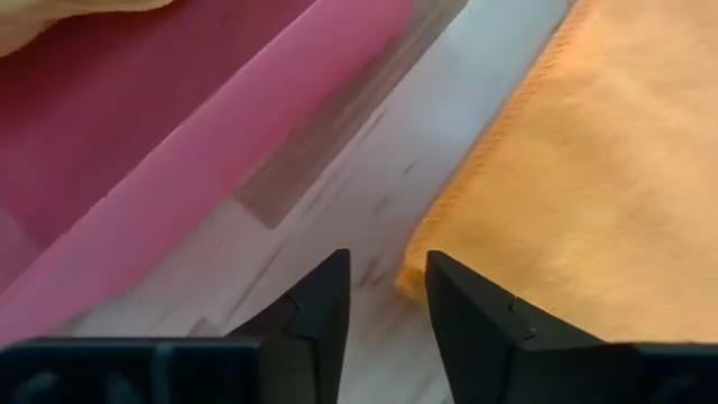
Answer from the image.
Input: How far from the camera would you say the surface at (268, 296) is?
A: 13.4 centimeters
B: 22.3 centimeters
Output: A
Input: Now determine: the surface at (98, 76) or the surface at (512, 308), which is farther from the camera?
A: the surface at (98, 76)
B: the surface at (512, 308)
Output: A
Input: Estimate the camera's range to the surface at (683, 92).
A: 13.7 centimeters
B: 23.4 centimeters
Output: A
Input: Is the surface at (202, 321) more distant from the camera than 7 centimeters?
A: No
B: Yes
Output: B
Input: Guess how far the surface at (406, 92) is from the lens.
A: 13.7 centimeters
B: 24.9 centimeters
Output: A
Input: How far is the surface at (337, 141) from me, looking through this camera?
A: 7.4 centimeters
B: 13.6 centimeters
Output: B
